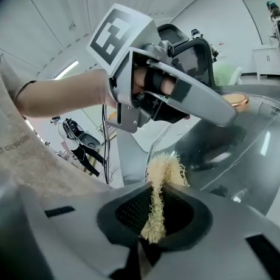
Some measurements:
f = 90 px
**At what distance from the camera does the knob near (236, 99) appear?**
6.1 centimeters.

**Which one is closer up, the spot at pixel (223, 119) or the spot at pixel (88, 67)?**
The spot at pixel (223, 119).

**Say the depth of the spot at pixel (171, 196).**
8.1 centimeters.

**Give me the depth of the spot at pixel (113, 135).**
395.3 centimeters.

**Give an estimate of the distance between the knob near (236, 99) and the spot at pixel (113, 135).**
408.1 centimeters.

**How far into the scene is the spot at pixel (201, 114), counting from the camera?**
7.3 centimeters.

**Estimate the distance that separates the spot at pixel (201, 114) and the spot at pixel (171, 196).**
8.7 centimeters.

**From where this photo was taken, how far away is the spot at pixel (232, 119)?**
6.0 centimeters.

